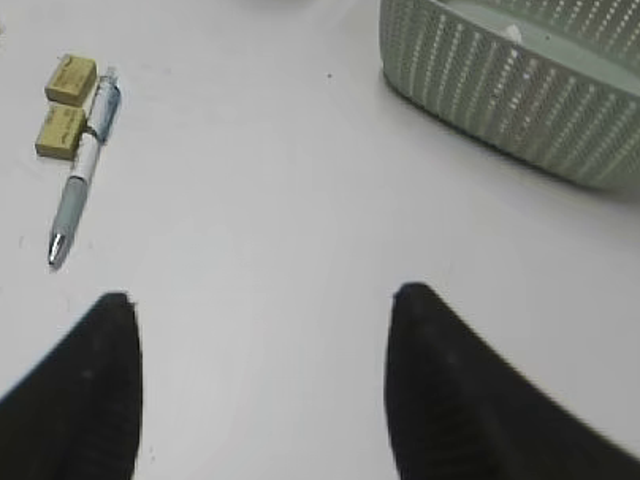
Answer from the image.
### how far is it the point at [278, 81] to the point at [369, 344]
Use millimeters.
~192 millimeters

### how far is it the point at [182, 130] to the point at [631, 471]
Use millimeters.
~420 millimeters

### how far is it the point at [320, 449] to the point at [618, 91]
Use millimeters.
~237 millimeters

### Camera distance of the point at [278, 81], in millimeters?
~505 millimeters

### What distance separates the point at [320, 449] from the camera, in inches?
~14.8 inches

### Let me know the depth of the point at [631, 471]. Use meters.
~0.076 meters

